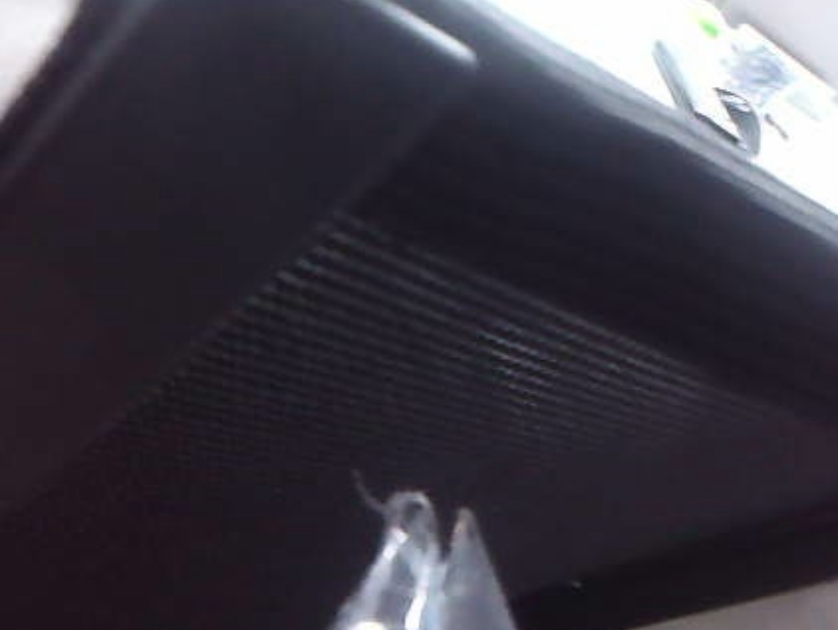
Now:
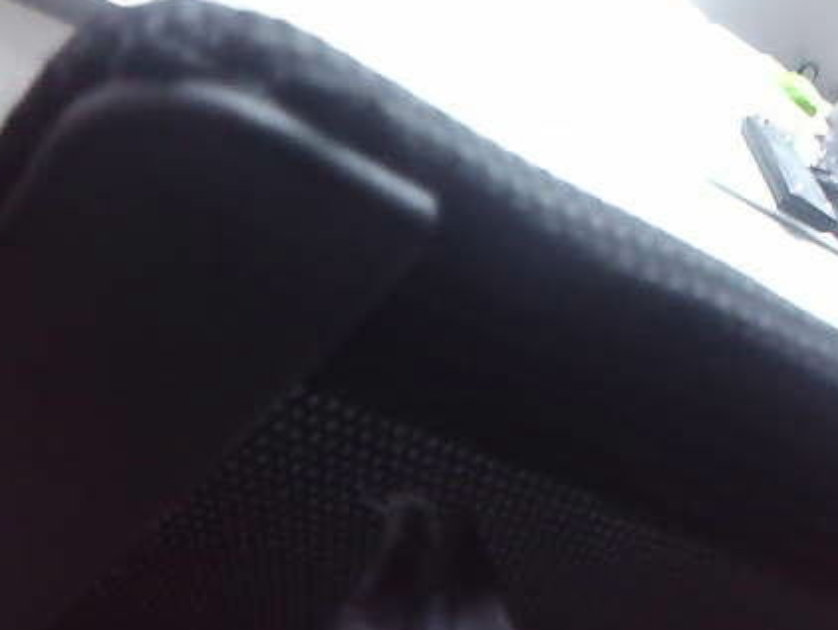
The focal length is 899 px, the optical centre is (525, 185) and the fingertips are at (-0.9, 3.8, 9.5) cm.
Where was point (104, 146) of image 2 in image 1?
out of view
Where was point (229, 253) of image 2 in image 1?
[290, 91]
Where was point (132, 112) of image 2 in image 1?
out of view
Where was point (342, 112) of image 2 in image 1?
out of view
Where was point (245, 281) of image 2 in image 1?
[300, 116]
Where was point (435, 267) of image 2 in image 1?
[466, 110]
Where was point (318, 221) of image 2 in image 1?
[367, 65]
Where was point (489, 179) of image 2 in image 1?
[511, 37]
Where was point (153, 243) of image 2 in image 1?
[226, 81]
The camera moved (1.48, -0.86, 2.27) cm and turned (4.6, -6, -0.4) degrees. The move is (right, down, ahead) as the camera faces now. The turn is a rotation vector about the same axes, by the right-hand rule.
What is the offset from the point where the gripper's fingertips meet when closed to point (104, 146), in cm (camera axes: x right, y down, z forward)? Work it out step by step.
Match in image 1: out of view, so can't triangulate
Depth: about 8.3 cm
Right of the camera = (x - centre x) * depth / focal length = (104 - 525) * 8.3 / 899 = -3.9 cm
Down from the camera = (y - centre y) * depth / focal length = (146 - 185) * 8.3 / 899 = -0.4 cm
Offset = (right, down, depth) - fingertips = (-3.9, -0.4, 8.3) - (-0.9, 3.8, 9.5) = (-3.0, -4.2, -1.2) cm
Between the fingers? no
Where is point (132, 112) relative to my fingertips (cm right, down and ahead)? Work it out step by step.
Match in image 1: out of view, so can't triangulate
Depth: about 8.2 cm
Right of the camera = (x - centre x) * depth / focal length = (132 - 525) * 8.2 / 899 = -3.6 cm
Down from the camera = (y - centre y) * depth / focal length = (112 - 185) * 8.2 / 899 = -0.7 cm
Offset = (right, down, depth) - fingertips = (-3.6, -0.7, 8.2) - (-0.9, 3.8, 9.5) = (-2.7, -4.5, -1.3) cm
Between the fingers? no
